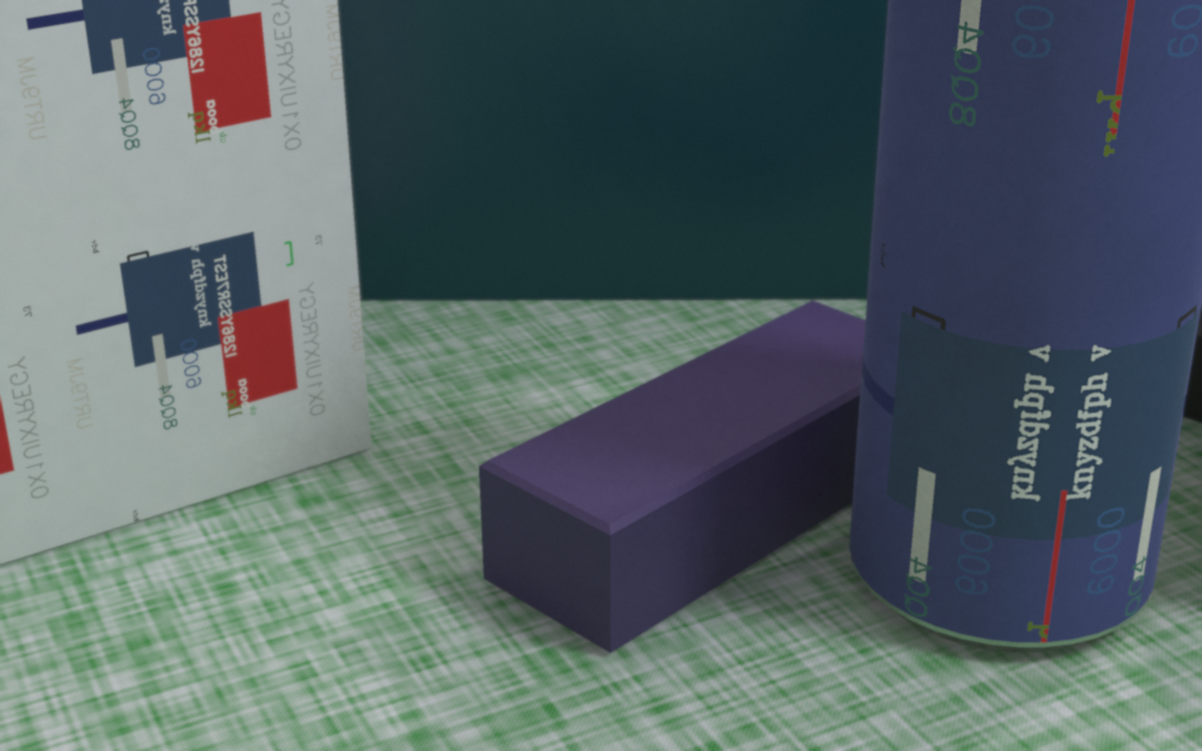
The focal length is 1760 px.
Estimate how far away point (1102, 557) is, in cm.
28.3
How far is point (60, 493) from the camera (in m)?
0.32
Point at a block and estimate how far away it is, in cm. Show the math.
Location: (679, 479)
Opposite edges: (642, 384), (736, 574)
Apparent span = sqrt((736 - 642)^2 + (574 - 384)^2) = 212 px
True span: about 3.9 cm
Distance = focal length * true span / apparent span = 1760 * 3.9 / 212 = 32.4 cm
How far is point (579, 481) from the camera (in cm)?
29.5
